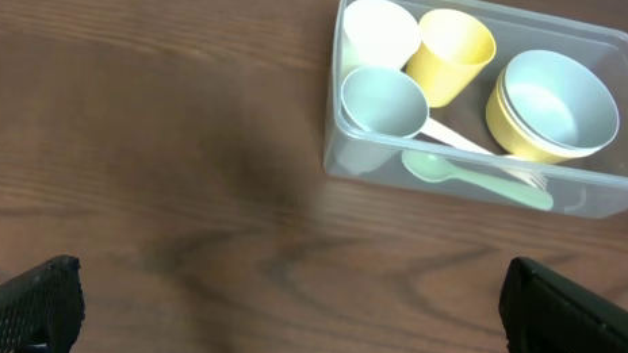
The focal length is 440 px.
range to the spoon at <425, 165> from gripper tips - 30 centimeters
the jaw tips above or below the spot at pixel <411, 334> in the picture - above
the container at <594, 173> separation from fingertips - 36 centimeters
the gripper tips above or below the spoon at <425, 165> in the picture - below
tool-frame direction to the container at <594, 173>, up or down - down
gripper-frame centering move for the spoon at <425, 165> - 12 centimeters to the right / 12 centimeters down
